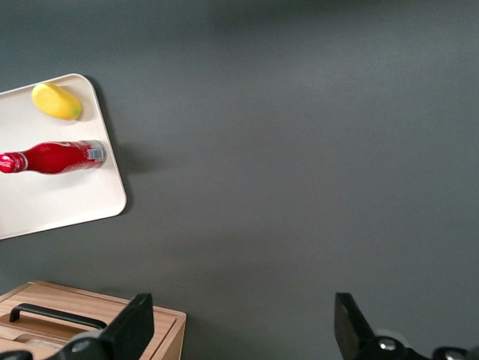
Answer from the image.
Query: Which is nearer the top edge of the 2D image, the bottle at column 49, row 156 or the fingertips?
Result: the bottle at column 49, row 156
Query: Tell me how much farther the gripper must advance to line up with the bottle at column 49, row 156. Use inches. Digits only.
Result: 12.1
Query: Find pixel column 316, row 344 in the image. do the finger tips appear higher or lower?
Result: higher
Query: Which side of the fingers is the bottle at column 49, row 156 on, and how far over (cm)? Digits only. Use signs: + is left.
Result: +30.4
